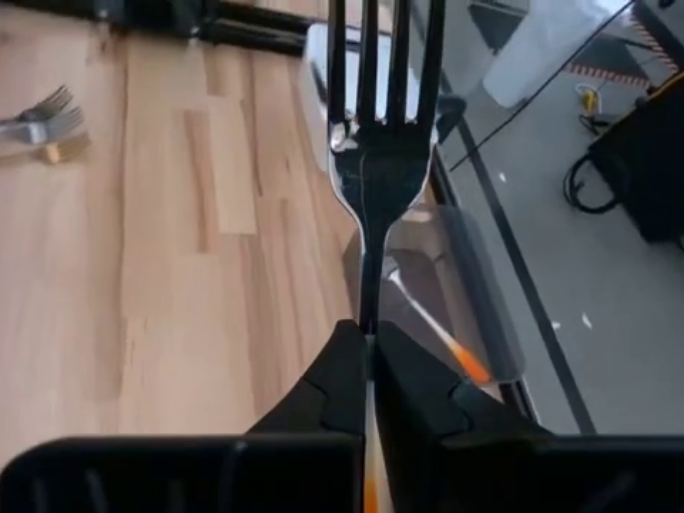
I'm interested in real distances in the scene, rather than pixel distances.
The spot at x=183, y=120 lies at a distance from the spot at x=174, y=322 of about 25.4 cm.
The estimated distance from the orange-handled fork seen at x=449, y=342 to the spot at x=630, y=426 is 160.7 cm.
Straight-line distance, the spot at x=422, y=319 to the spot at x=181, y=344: 24.3 cm.
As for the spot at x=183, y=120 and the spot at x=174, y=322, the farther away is the spot at x=183, y=120.
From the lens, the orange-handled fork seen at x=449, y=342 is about 47.6 cm away.
